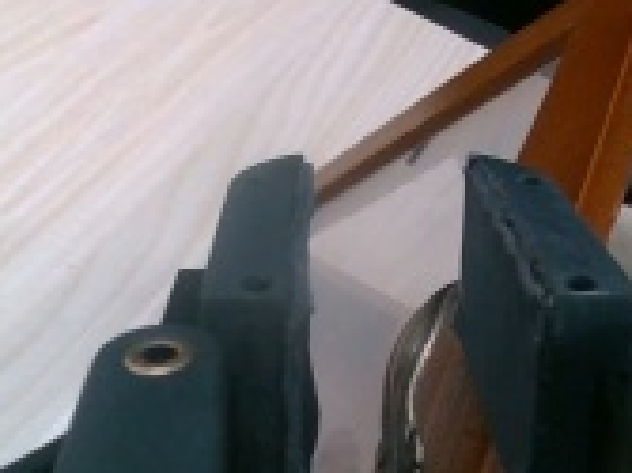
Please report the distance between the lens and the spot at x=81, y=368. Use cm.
34.0 centimeters.
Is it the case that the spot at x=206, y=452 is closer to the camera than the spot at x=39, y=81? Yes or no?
Yes.
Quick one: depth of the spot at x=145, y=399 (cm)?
6.8 centimeters.
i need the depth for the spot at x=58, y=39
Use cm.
45.9 centimeters.
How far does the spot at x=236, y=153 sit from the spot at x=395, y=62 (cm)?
13.5 centimeters.
